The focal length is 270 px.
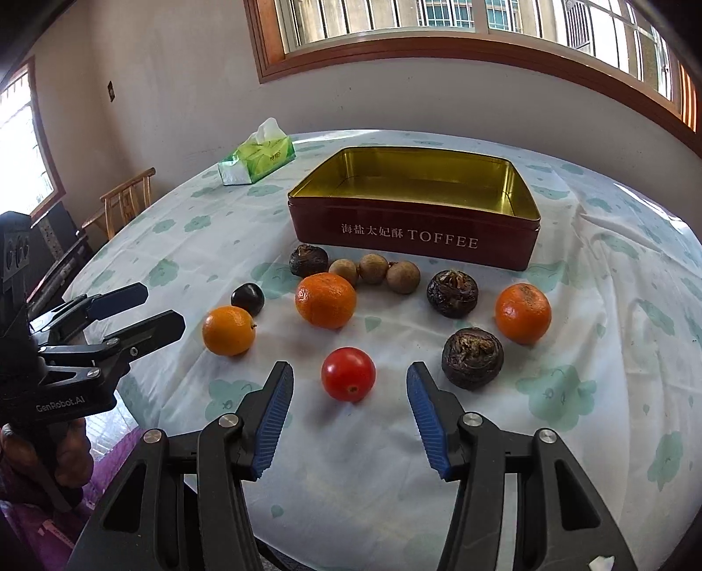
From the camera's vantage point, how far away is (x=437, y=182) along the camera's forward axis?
1.115 ft

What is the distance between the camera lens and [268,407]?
0.083 metres

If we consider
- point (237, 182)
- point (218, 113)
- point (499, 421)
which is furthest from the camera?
point (218, 113)

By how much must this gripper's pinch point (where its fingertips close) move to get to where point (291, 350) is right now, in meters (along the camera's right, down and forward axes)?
(-0.041, -0.001, 0.052)

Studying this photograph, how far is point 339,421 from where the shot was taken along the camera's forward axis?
14.2 cm

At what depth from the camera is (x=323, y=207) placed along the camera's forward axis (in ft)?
0.771

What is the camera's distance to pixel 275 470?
0.407ft

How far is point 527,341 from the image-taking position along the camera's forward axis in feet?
0.484

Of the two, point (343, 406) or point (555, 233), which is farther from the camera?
point (555, 233)

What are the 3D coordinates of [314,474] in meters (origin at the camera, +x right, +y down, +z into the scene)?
(-0.019, 0.093, 0.121)

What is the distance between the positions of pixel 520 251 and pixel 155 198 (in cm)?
250.7

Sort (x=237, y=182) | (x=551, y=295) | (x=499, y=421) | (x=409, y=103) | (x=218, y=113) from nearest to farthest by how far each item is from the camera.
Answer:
1. (x=499, y=421)
2. (x=551, y=295)
3. (x=237, y=182)
4. (x=409, y=103)
5. (x=218, y=113)

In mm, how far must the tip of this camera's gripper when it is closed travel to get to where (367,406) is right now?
31

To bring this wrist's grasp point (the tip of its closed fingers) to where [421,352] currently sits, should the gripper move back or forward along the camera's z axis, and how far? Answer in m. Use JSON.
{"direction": "forward", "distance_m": 0.037}

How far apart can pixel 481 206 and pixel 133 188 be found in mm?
1423

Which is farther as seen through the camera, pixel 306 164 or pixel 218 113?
pixel 218 113

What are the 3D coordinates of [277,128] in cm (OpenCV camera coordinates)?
(-13.8, -32.7, 43.1)

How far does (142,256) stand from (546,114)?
0.920 m

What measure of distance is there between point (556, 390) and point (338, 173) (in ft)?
1.143

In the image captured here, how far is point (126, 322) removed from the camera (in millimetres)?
225

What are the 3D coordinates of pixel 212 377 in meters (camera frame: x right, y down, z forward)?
(-0.099, 0.056, 0.172)

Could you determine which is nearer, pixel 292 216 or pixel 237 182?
pixel 292 216

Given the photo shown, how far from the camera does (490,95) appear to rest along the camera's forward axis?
0.475 meters

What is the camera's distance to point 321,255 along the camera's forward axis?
0.744 ft

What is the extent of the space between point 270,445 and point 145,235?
49.3cm

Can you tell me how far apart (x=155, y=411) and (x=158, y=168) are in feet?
6.808

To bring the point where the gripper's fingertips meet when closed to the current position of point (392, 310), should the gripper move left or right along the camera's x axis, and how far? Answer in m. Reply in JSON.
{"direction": "right", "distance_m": 0.030}
